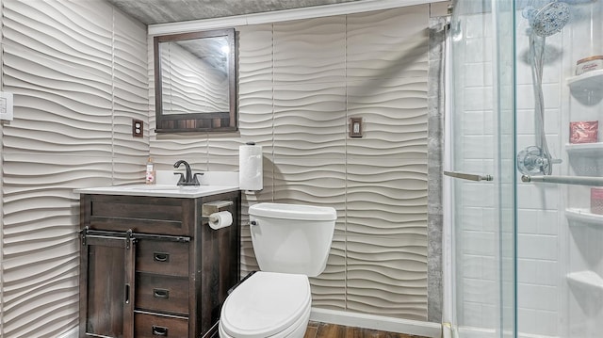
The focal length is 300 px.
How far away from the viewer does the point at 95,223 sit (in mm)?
1784

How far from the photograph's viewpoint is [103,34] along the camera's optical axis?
2.01 meters

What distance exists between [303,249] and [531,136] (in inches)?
47.8

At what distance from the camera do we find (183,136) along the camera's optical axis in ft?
7.62

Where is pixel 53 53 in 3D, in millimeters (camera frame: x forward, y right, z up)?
(1688, -1378, 643)

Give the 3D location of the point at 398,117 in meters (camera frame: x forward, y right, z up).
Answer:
(1.97, 0.62, 0.34)

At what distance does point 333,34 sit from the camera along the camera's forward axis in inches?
80.9

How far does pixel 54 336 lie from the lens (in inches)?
66.9

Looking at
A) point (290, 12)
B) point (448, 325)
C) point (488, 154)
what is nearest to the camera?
point (488, 154)

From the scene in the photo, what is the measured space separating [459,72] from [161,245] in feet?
6.07

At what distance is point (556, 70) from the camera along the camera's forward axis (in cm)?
91

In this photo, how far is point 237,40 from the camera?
7.25 ft

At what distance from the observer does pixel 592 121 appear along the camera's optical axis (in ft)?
2.71

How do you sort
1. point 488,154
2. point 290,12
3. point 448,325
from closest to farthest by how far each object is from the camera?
point 488,154 → point 448,325 → point 290,12

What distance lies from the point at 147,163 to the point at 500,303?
7.74 ft

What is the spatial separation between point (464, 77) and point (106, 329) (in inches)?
93.5

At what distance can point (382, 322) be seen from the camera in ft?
6.52

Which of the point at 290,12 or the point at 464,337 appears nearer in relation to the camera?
the point at 464,337

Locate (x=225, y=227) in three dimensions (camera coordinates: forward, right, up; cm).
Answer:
(199, -50, -38)

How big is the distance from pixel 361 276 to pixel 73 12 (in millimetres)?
2413

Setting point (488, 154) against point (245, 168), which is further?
point (245, 168)

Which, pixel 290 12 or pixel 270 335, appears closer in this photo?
pixel 270 335

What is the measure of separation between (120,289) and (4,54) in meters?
1.33
